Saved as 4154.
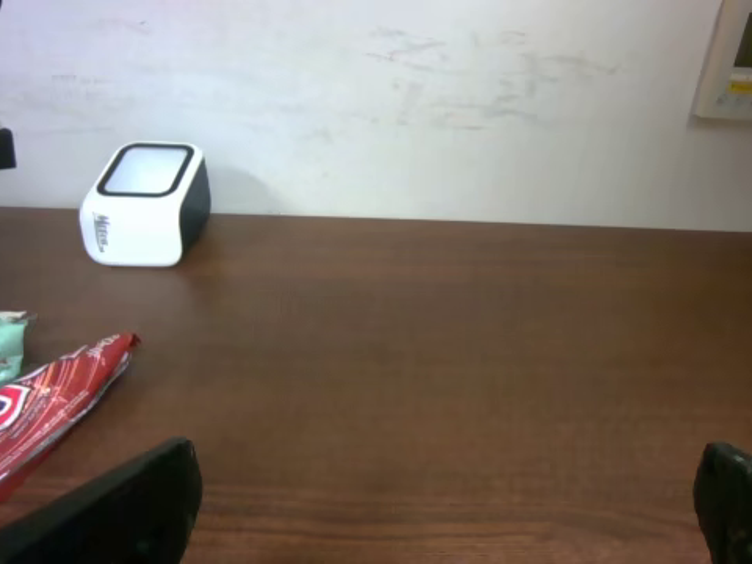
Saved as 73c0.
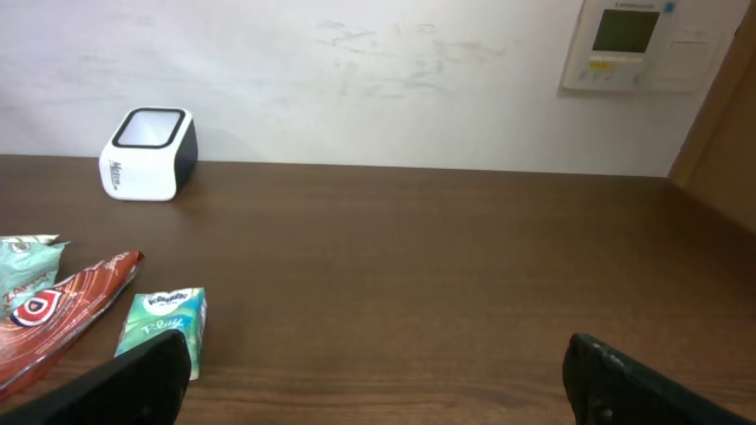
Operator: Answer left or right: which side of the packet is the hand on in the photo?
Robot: right
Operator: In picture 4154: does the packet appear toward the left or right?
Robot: left
